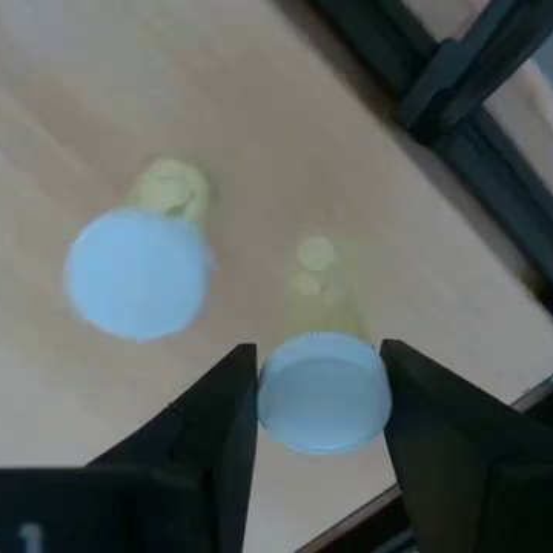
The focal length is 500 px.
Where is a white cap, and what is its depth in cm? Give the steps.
Location: (326, 400)
Opposite edges: (324, 332), (324, 453)
Span in pixels = 453 − 332 = 121 px
True span ≈ 2.3 cm
Distance = focal length × true span / span in pixels = 500 × 2.3 / 121 = 9.5 cm
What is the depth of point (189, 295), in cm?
9.4
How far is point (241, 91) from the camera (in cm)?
13.5
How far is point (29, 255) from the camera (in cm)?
15.5
